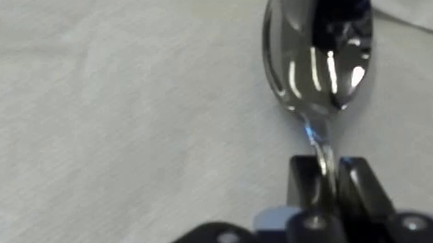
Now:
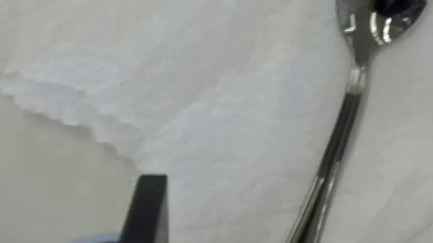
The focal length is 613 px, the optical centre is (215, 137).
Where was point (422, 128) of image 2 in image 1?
hidden
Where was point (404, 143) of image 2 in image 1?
hidden
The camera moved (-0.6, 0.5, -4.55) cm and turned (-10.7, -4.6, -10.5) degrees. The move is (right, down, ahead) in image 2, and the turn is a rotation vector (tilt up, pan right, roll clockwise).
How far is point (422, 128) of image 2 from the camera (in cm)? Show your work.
Same point in image 1: hidden, so can't triangulate
Estimated depth ~ 24.3 cm
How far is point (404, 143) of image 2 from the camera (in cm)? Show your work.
Same point in image 1: hidden, so can't triangulate
Estimated depth ~ 24.3 cm
